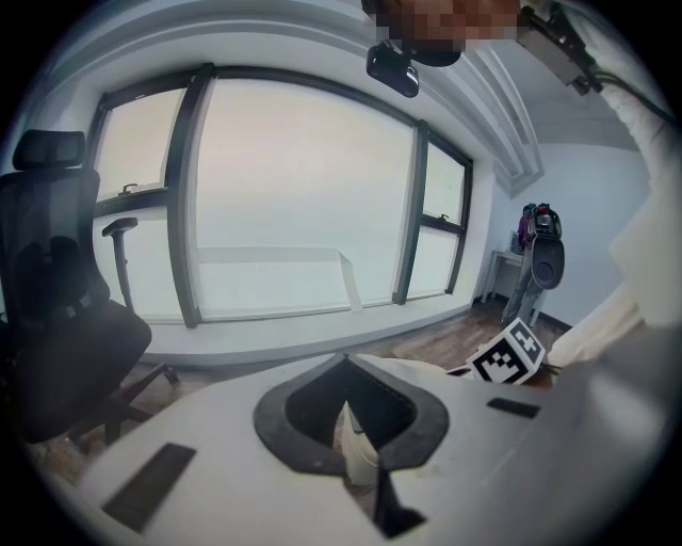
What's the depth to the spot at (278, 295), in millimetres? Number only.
1070
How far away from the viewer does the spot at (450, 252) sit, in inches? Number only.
69.1
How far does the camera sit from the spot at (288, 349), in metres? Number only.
0.827
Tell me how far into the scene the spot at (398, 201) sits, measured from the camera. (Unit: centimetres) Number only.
124.9
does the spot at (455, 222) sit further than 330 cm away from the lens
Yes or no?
No
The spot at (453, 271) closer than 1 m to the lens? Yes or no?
No
